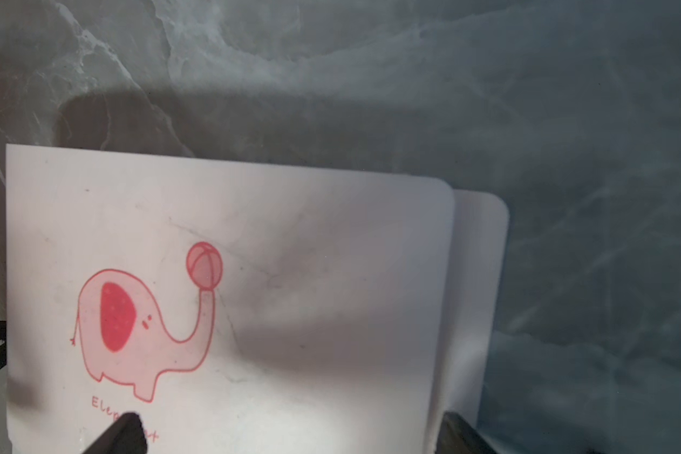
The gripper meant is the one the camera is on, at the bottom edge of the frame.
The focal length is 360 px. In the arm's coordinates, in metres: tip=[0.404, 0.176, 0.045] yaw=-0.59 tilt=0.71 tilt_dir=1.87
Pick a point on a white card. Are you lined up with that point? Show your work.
White card: pixel (286, 268)
Where the gripper would land if it went straight down: (311, 413)
Error right in the image ~ -0.008 m
Error up in the image ~ 0.038 m
Image right, in the arm's axes = (cos(yaw), sin(yaw)) = (cos(-0.59), sin(-0.59)) = (0.831, -0.556)
Image up, in the arm's axes = (-sin(yaw), cos(yaw)) = (0.556, 0.831)
Move = error right * image right + error up * image up = -0.008 * (0.831, -0.556) + 0.038 * (0.556, 0.831) = (0.014, 0.036) m
Target = tip + move = (0.404, 0.176) + (0.014, 0.036) = (0.418, 0.212) m
Length of the move = sqrt(0.014**2 + 0.036**2) = 0.039 m
Lined up (within 0.02 m)? 0.039 >= 0.02, so no
